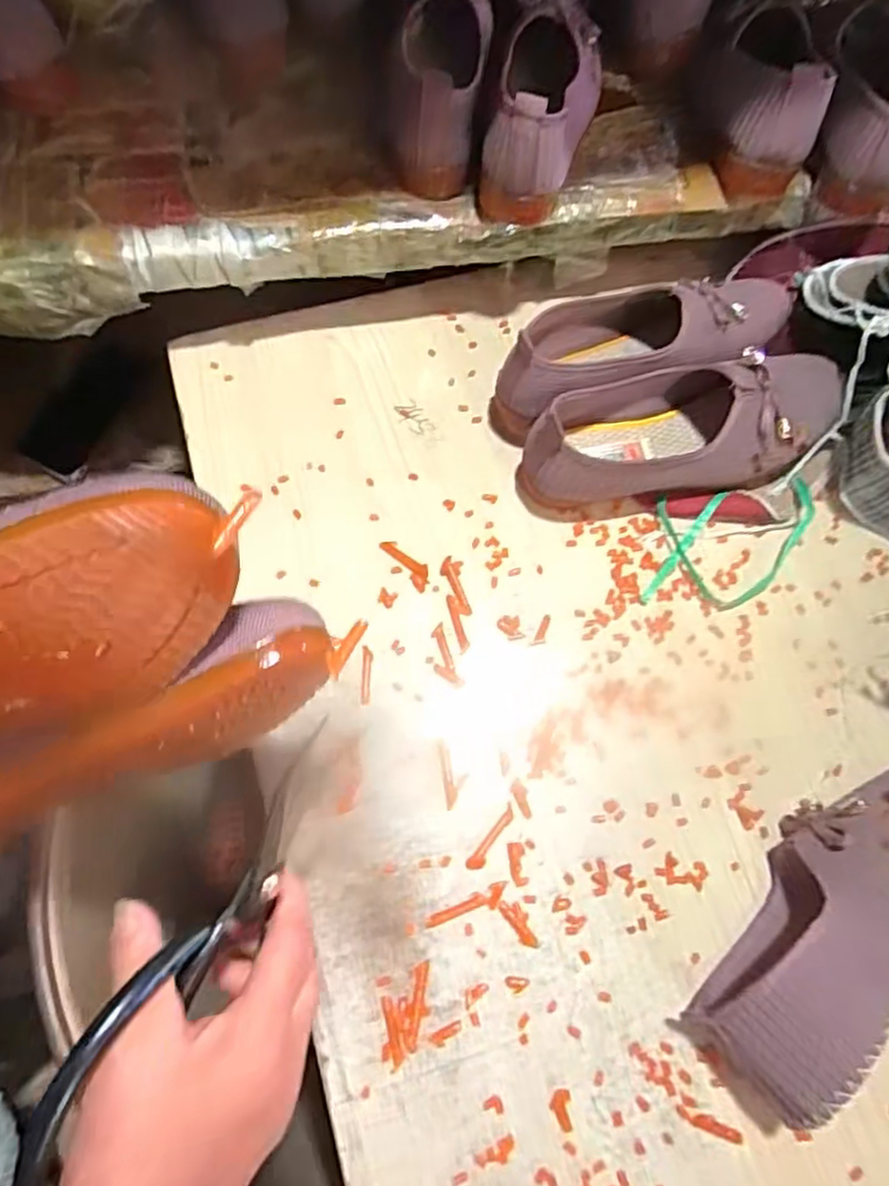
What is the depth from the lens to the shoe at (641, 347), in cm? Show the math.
Edge pixels: (490, 415), (791, 293)
Physical size across the line of sight ≈ 25.7 cm
Apparent size = sqrt((791 - 490)^2 + (415 - 293)^2) = 325 px
Focal length ≈ 690 px
Depth = focal length * physical size / apparent size = 690 * 25.7 / 325 = 54.6 cm
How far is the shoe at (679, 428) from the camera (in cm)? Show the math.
Edge pixels: (519, 462), (842, 401)
Physical size across the line of sight ≈ 24.7 cm
Apparent size = sqrt((842 - 519)^2 + (462 - 401)^2) = 329 px
Depth = focal length * physical size / apparent size = 690 * 24.7 / 329 = 51.8 cm
